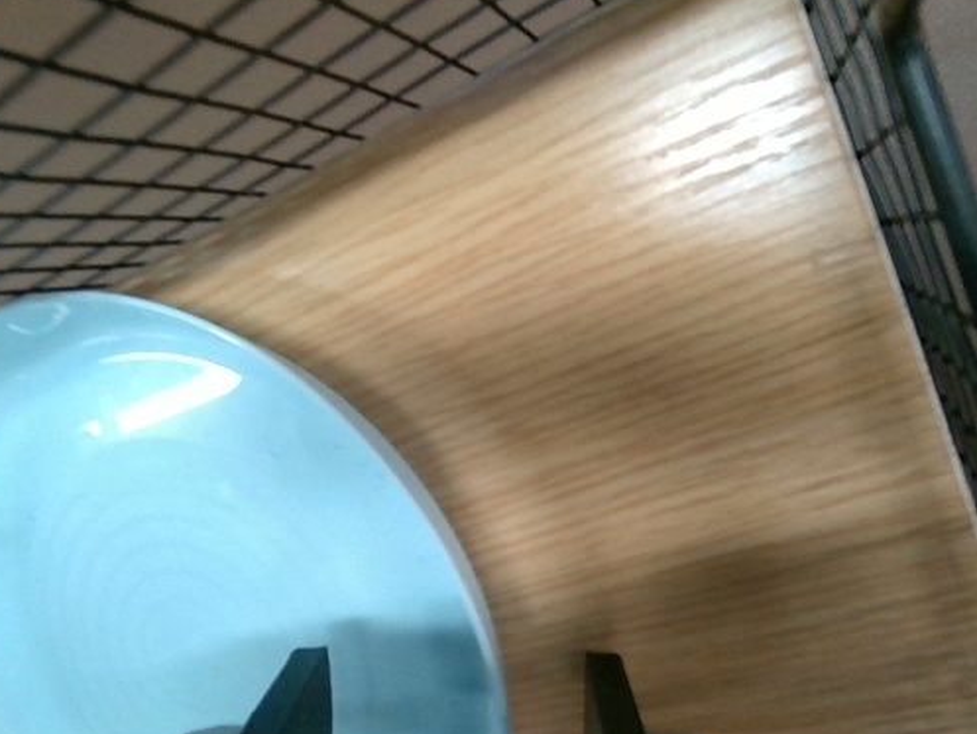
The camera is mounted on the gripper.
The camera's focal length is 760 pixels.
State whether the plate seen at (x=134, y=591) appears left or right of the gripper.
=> left
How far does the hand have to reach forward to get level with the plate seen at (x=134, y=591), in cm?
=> Still 3 centimeters.
